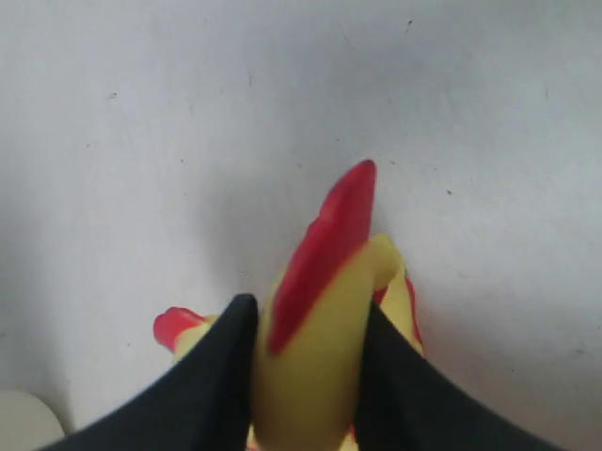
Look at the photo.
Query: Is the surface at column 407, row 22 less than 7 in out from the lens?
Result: no
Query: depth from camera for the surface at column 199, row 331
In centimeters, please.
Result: 16.2
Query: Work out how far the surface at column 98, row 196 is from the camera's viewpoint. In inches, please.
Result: 11.8
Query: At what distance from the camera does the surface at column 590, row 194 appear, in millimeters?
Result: 188
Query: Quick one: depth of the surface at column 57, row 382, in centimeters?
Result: 27.2
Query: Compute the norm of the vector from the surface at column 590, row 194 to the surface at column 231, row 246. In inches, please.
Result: 6.6
